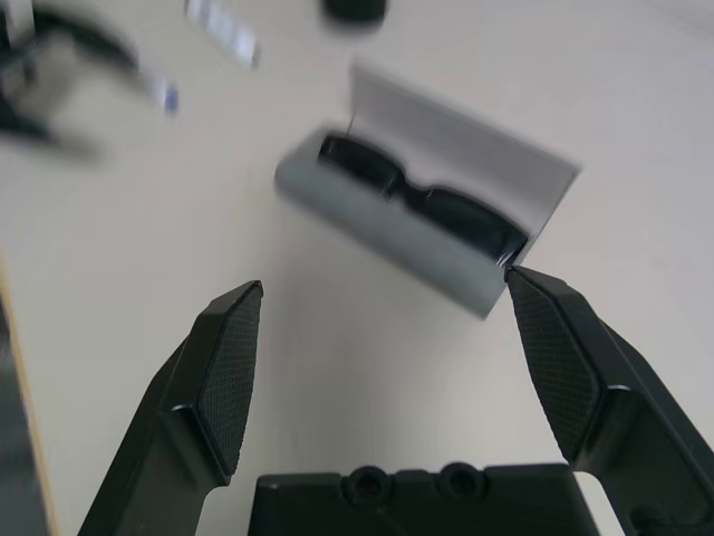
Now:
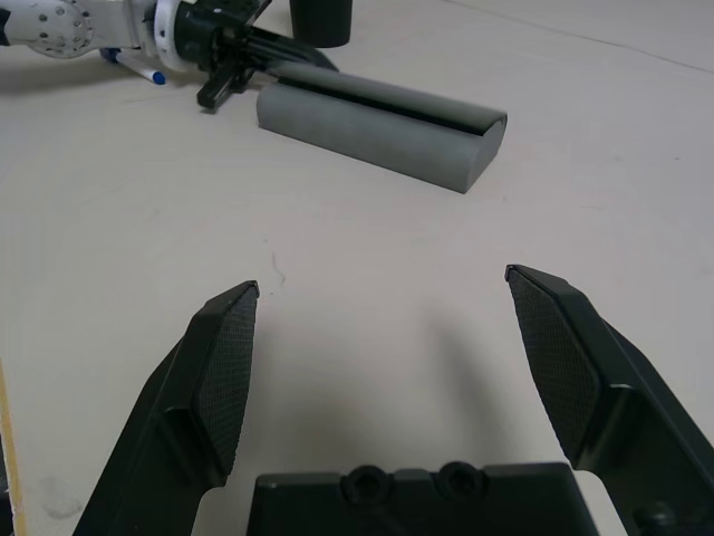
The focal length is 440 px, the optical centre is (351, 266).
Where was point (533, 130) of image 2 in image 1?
[580, 204]
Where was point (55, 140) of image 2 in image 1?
[73, 214]
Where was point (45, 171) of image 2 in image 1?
[65, 266]
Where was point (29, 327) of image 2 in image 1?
[62, 484]
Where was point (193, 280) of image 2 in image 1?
hidden
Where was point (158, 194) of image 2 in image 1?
[171, 308]
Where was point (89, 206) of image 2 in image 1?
[107, 322]
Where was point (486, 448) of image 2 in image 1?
out of view
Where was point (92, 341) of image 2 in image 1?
hidden
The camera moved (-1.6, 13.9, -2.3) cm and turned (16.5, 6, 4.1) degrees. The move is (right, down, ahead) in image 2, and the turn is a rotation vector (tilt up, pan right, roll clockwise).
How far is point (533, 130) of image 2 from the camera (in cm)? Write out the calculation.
Same point in image 1: (580, 204)
Lens distortion: small
Without the rotation = (580, 204) rotated by (-16.5, -6, -4.1) degrees = (523, 318)
Shift in y = 318 - 130 = 188 px
Pixels from centre = 318 - 266 = 52 px
Depth = (focal length · move down - pixels from centre · move ahead) / shift = (440 · 13.9 - 52 · (-2.3)) / 188 = (6116 - (-119.6)) / 188 = 6235.6 / 188 = 33.2 cm
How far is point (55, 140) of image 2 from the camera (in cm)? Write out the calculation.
Same point in image 1: (73, 214)
Lens distortion: small
Without the rotation = (73, 214) rotated by (-16.5, -6, -4.1) degrees = (0, 366)
Shift in y = 366 - 140 = 226 px
Pixels from centre = 366 - 266 = 100 px
Depth = (focal length · move down - pixels from centre · move ahead) / shift = (440 · 13.9 - 100 · (-2.3)) / 226 = (6116 - (-230)) / 226 = 6346 / 226 = 28.1 cm
